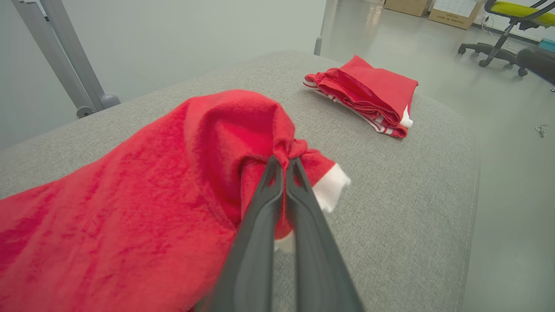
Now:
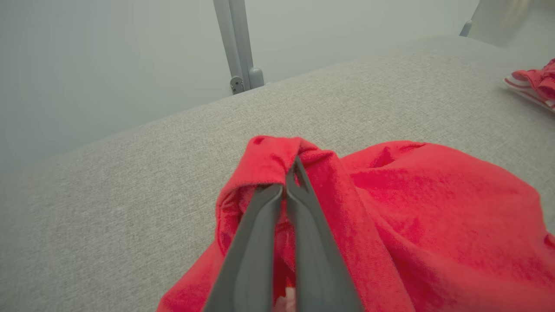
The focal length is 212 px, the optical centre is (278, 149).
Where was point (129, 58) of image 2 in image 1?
out of view
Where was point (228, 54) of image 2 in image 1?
[70, 83]
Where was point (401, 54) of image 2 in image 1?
[232, 70]
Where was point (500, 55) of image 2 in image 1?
[314, 63]
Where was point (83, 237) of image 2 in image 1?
out of view
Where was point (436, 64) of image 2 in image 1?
[258, 76]
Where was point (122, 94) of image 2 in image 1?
out of view
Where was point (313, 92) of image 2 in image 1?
[131, 114]
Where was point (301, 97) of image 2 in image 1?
[116, 122]
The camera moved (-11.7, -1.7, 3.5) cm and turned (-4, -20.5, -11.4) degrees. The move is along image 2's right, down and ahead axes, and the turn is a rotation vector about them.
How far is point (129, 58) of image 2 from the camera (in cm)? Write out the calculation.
In image 1: out of view, so can't triangulate
Estimated depth ~ 43.7 cm
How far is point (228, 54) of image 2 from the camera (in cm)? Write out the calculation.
In image 1: (70, 83)
Lens distortion: too large to triangulate
Estimated depth ~ 52.4 cm
